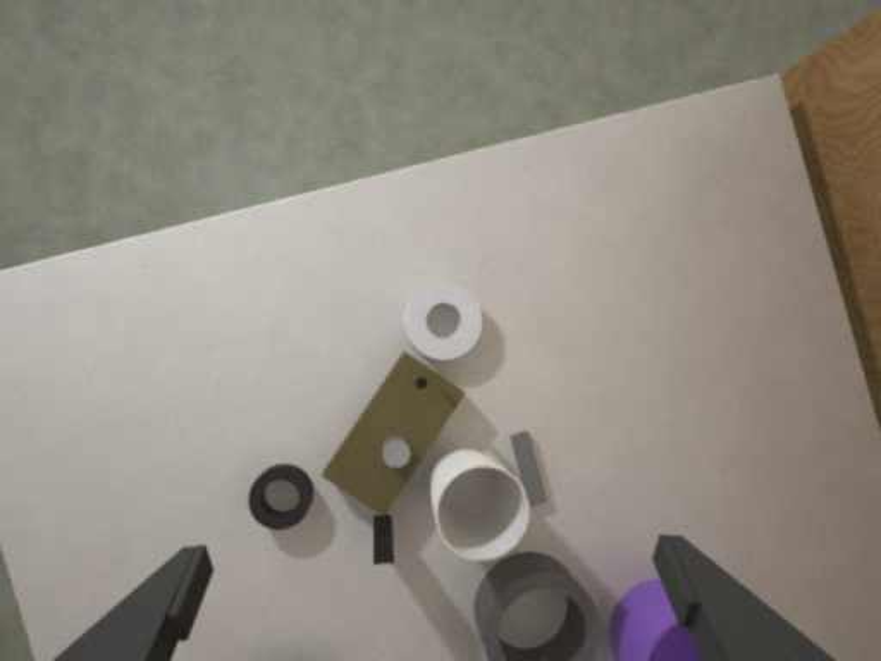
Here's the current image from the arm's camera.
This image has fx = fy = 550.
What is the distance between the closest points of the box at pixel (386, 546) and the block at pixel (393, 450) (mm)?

6 mm

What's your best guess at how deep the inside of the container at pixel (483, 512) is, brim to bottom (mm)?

89 mm

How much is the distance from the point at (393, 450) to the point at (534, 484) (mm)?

143 mm

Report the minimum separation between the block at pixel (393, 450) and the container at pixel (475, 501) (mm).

16 mm

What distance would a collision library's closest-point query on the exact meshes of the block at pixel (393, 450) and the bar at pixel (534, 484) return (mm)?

62 mm

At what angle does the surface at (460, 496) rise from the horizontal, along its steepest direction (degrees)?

0 degrees

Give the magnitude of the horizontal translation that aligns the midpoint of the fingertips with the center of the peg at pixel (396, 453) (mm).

41 mm

